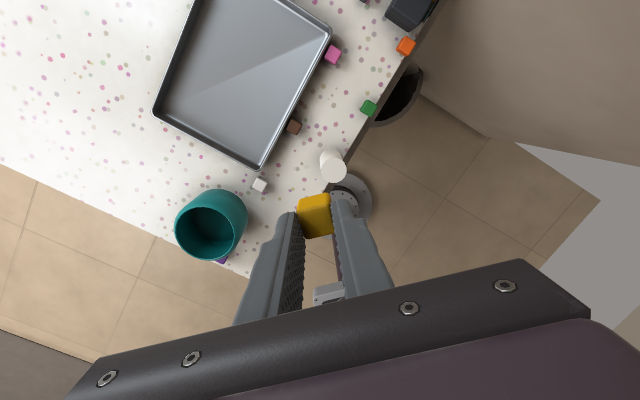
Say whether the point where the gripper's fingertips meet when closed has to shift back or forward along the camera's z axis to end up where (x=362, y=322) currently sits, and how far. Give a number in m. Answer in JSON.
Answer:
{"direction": "back", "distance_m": 0.120}

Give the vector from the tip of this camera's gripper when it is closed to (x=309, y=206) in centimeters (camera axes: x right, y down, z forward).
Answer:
(-0.5, -1.1, -0.5)

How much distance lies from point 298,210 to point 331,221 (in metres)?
0.021

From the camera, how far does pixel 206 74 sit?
1.615ft

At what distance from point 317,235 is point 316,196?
0.025 metres

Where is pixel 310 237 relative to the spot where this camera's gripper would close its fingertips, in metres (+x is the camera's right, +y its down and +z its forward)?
(-0.004, 0.009, 0.001)

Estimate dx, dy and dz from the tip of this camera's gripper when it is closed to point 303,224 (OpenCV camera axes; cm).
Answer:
(-0.9, 0.0, -0.3)

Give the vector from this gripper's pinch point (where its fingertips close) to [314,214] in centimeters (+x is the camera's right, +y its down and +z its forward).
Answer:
(-0.2, -0.6, -0.5)

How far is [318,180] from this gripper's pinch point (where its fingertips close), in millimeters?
376

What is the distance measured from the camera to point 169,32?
47.5cm

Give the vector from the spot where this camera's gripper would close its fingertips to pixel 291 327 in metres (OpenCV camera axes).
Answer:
(-0.005, 0.015, -0.116)

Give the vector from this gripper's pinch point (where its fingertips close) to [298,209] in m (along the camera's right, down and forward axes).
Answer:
(-0.012, -0.009, -0.004)

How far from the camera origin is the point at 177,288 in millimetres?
1658

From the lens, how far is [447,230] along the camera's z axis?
1589mm

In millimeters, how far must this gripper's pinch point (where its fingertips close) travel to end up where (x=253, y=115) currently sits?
383

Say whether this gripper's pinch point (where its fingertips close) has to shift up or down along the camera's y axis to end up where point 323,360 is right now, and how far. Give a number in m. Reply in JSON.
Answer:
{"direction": "down", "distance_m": 0.017}

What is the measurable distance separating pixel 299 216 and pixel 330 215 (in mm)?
19

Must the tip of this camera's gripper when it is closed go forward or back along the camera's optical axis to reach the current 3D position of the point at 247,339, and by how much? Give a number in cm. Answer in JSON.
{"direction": "back", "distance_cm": 11.6}

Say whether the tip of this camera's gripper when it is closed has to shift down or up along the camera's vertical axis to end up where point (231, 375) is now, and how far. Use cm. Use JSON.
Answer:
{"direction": "down", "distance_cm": 2.1}

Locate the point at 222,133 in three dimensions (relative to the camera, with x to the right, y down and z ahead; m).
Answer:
(-0.171, -0.117, 0.523)
